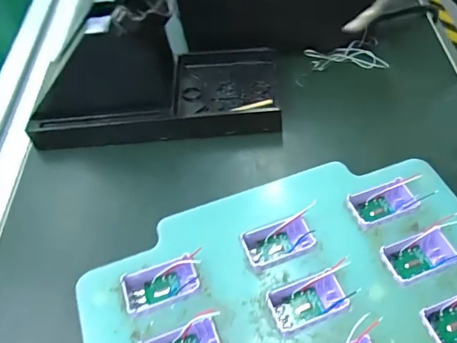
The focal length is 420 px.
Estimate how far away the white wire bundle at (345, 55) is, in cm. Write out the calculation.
Edge pixels: (311, 66), (388, 63)
Physical size: about 5.8 cm
Size in pixels = sqrt((388 - 311)^2 + (66 - 63)^2) = 77 px
Depth = focal length * physical size / size in pixels = 420 * 5.8 / 77 = 31.6 cm
